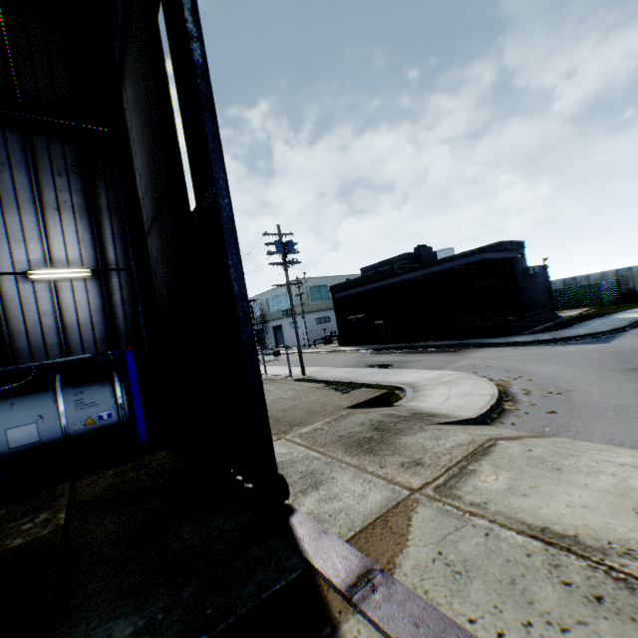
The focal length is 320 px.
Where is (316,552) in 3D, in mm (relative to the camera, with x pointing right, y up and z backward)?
(-30, -2787, -3803)

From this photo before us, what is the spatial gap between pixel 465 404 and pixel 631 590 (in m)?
7.26

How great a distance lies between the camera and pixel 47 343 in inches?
443

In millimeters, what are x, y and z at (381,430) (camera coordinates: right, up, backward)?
(1466, -2615, -7504)

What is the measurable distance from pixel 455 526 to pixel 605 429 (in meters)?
5.73

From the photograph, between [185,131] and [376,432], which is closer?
[185,131]

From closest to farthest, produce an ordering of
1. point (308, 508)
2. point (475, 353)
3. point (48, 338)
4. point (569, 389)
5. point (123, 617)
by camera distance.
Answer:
point (123, 617) < point (308, 508) < point (569, 389) < point (48, 338) < point (475, 353)

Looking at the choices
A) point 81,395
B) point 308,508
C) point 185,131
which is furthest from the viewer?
point 81,395

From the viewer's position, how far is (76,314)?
1165 cm

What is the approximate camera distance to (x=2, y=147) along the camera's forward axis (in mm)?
10039

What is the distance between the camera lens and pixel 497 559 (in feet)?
10.9

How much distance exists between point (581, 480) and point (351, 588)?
3490 mm

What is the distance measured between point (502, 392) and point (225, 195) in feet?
35.3

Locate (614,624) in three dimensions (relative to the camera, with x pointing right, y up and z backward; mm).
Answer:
(2335, -2413, -2520)

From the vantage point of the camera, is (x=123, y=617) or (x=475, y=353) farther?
(x=475, y=353)

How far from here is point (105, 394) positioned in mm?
9195

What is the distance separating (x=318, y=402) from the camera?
36.6ft

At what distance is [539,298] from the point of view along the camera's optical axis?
28.2 meters

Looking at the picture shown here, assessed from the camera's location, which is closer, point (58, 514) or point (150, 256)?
point (58, 514)

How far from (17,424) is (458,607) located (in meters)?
10.4

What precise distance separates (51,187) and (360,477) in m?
13.3

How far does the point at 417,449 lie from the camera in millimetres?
6188

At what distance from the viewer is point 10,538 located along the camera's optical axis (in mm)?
5477
